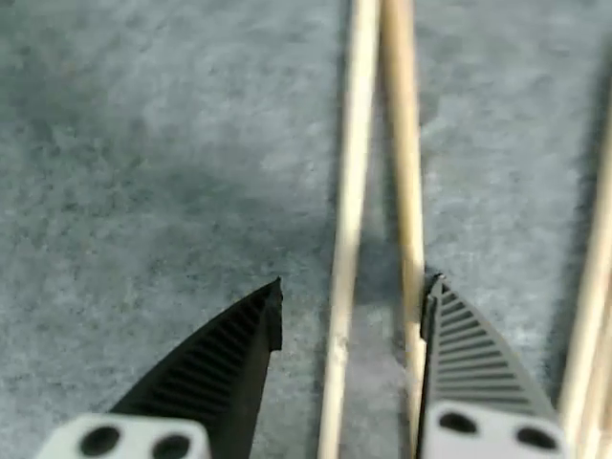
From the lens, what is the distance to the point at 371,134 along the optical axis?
111 millimetres

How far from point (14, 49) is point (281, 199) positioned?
3.41 inches

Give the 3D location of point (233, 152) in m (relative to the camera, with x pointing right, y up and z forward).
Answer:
(-0.020, 0.021, 0.119)

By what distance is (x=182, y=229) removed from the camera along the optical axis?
0.128 m

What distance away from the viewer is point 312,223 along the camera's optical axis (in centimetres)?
12.0

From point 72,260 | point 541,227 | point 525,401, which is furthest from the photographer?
point 72,260

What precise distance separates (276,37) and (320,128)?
2.5cm

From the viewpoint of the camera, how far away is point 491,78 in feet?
0.336

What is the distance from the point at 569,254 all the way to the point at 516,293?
0.053ft

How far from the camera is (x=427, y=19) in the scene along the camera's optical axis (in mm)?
102

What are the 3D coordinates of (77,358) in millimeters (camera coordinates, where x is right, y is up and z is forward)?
(-78, -44, 148)

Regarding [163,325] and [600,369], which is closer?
[600,369]

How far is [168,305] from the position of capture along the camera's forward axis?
0.445 ft

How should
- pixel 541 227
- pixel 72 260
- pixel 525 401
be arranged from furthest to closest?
1. pixel 72 260
2. pixel 541 227
3. pixel 525 401

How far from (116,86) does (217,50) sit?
3.1 cm

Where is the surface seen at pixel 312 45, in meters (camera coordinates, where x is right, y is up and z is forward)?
(0.002, 0.045, 0.108)

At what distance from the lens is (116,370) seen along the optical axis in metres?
0.146

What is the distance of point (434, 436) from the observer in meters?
0.072

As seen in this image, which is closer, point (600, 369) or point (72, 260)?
point (600, 369)

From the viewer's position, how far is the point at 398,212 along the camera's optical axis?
0.379 feet

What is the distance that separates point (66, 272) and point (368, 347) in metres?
0.098

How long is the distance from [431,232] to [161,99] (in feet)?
0.268

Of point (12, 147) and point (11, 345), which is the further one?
point (11, 345)
